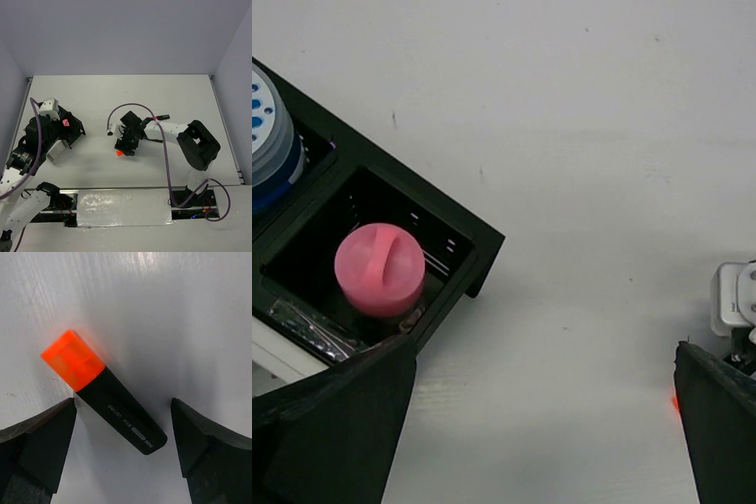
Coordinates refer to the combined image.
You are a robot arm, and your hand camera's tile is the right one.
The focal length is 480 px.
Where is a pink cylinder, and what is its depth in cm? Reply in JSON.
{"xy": [380, 267], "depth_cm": 21.9}
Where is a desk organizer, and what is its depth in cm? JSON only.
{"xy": [482, 249], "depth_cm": 26.4}
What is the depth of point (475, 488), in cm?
35.2
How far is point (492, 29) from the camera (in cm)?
45.7
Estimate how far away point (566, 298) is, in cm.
41.0
